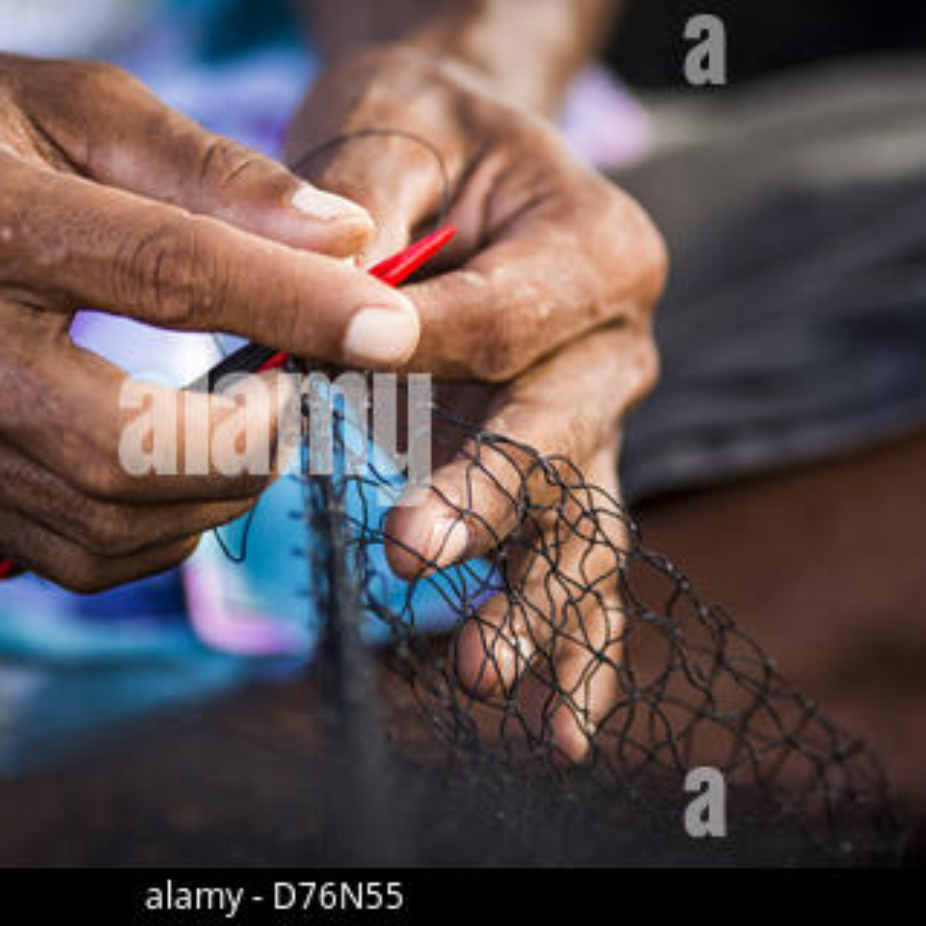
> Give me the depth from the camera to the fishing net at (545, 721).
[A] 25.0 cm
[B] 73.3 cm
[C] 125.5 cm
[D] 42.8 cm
[D]
